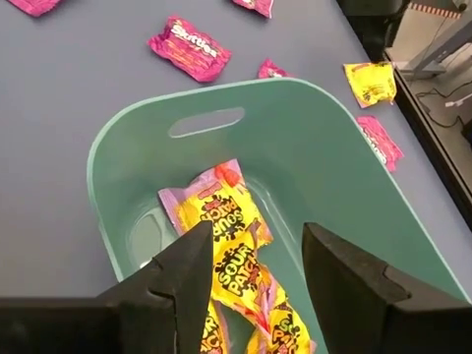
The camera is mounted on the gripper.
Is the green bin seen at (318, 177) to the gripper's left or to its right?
Right.
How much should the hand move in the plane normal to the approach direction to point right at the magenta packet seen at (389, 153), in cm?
19.6 cm to the right, 6.1 cm down.
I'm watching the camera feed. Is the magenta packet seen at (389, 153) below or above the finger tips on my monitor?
Above.
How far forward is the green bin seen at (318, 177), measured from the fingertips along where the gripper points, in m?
0.157 m.
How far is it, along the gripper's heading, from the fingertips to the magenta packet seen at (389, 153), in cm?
30.4 cm.
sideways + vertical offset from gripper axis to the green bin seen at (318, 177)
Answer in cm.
6.2 cm to the right, 3.9 cm down.
